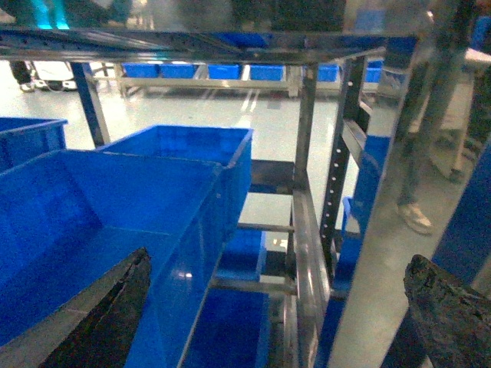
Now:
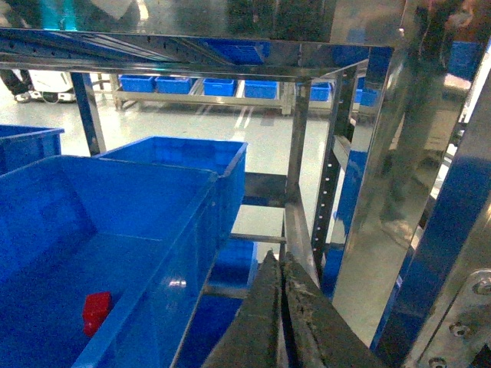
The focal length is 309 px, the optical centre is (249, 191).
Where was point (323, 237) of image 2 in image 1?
[332, 223]
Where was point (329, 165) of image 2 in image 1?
[338, 150]
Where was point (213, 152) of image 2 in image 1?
[219, 140]
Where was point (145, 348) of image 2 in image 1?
[150, 351]
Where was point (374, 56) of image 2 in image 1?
[394, 43]
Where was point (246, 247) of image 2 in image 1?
[254, 234]
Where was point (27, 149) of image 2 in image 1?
[31, 142]
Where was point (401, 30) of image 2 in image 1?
[430, 14]
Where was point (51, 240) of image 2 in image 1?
[57, 235]
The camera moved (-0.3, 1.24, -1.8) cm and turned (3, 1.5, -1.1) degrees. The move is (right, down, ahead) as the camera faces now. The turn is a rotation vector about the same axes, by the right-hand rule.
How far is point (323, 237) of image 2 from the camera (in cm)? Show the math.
In image 1: (332, 223)
Lens distortion: small
Without the rotation = (332, 223) rotated by (-3, -1.5, 1.1) degrees = (323, 241)
Disparity in y = 241 − 237 = 4 px, too small to triangulate
Depth by eye ≈ 101.2 cm
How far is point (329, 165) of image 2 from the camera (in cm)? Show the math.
In image 1: (338, 150)
Lens distortion: small
Without the rotation = (338, 150) rotated by (-3, -1.5, 1.1) degrees = (329, 168)
Disparity in y = 168 − 165 = 3 px, too small to triangulate
Depth by eye ≈ 90.5 cm
